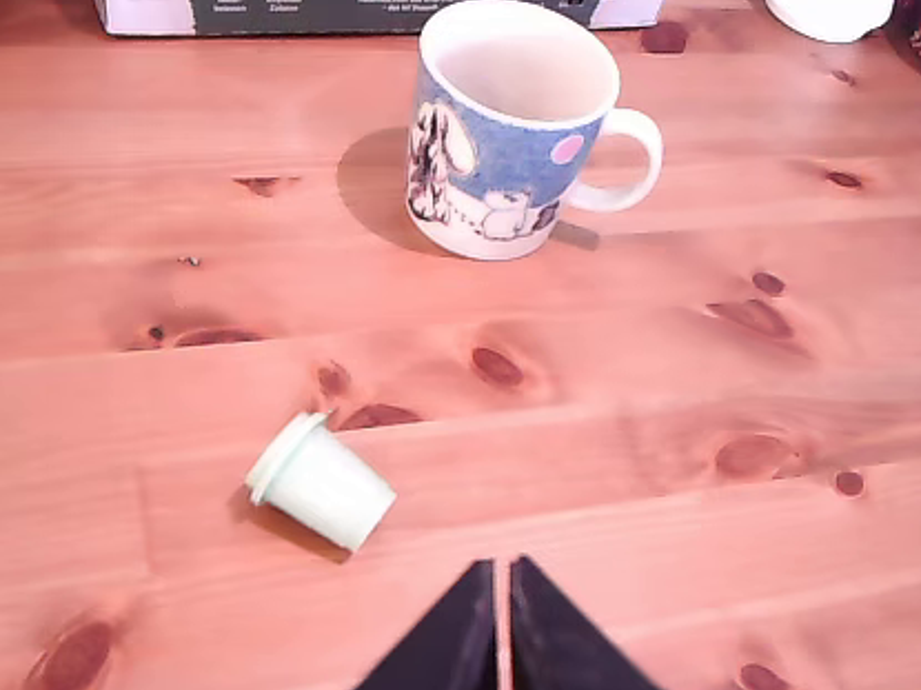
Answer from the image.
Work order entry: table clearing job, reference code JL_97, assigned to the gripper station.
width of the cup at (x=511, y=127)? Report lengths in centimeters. 10.2
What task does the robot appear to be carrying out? It seems to be reaching toward a small capsule-like item on the table, perhaps to pick it up.
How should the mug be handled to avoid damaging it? Grip it gently but securely by the handle or body and keep it upright, since it could chip or break if dropped.
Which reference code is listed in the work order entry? JL_97
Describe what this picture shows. A wooden table holds a decorated mug and a small pale capsule-like container lying on its side, with dark gripper fingers at the bottom edge.
